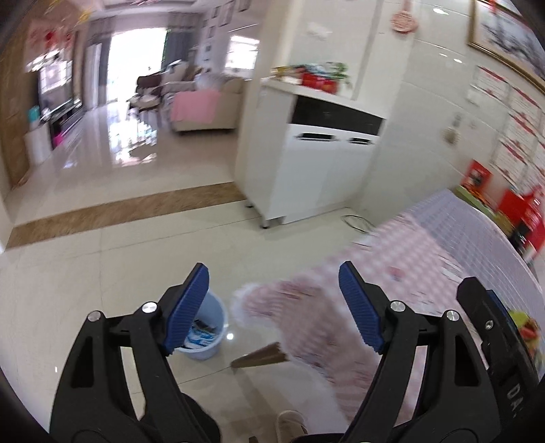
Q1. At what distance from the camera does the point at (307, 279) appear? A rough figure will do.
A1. 9 inches.

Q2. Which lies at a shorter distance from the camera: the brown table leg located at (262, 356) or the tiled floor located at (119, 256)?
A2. The brown table leg.

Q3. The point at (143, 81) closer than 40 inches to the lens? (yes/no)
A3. No.

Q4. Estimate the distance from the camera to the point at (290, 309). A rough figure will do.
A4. 11 inches.

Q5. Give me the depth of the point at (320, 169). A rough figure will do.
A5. 49 inches.

